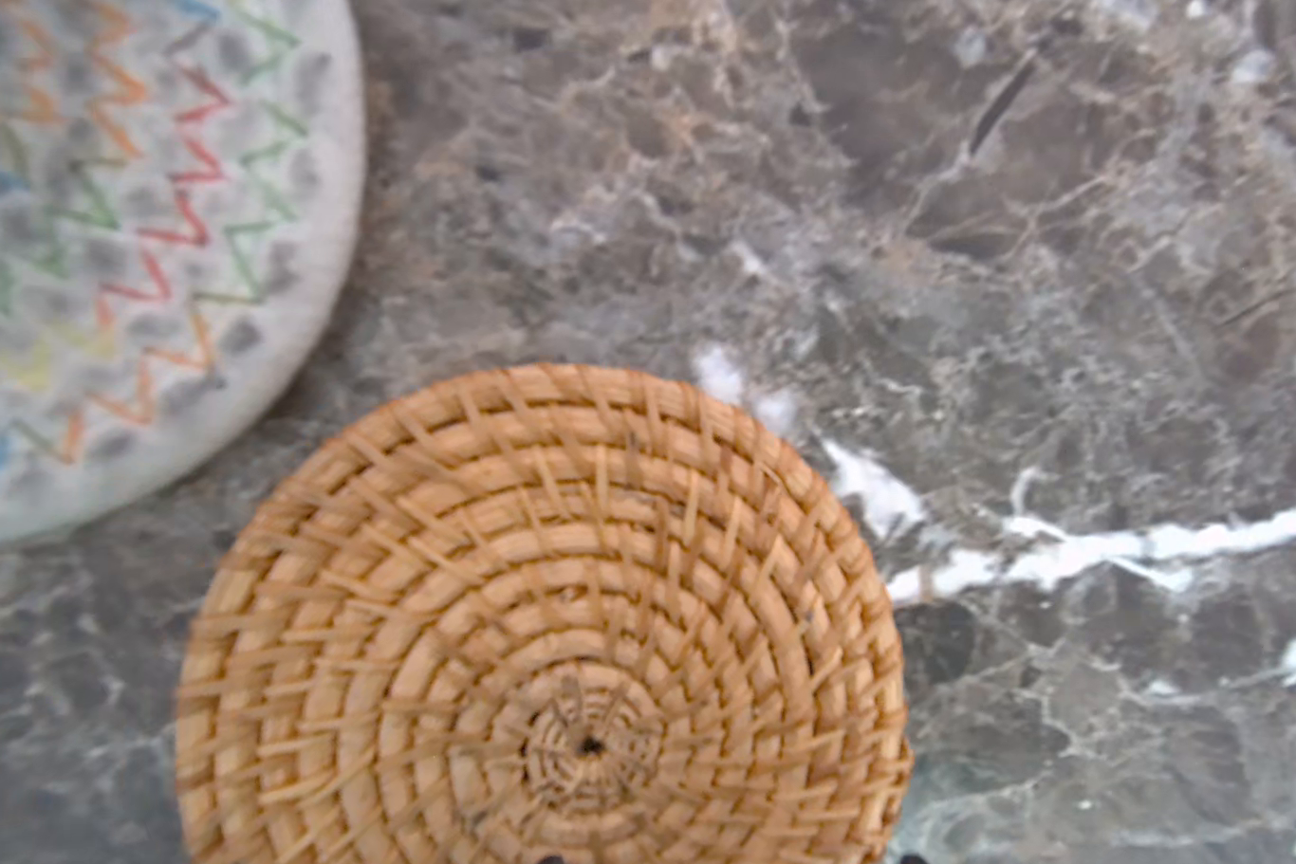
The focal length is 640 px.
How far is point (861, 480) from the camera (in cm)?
10.3
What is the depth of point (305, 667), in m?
0.087
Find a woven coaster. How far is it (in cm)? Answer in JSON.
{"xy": [102, 123], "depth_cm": 7.3}
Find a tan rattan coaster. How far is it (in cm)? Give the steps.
Position in the image: (546, 634)
Opposite edges: (182, 672), (909, 770)
Span in the image = √((909 − 182)² + (770 − 672)²) = 734 px
Physical span ≈ 10.5 cm
Distance from the camera = focal length × physical span / span in the image = 640 × 10.5 / 734 = 9.2 cm
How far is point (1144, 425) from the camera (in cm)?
11.2
